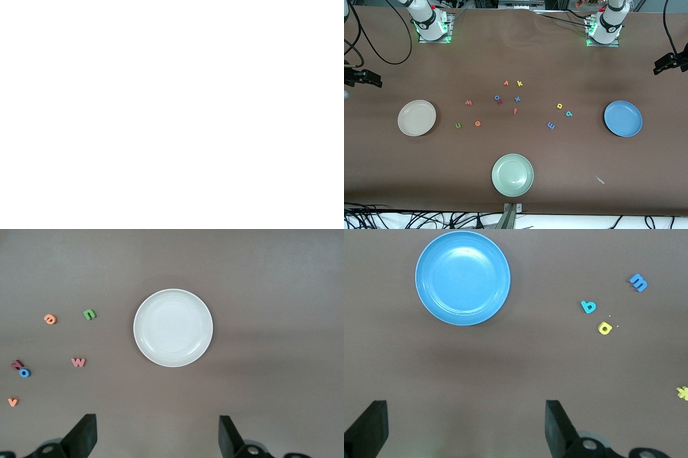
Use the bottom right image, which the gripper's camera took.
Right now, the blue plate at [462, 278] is 429 mm from the gripper tips.
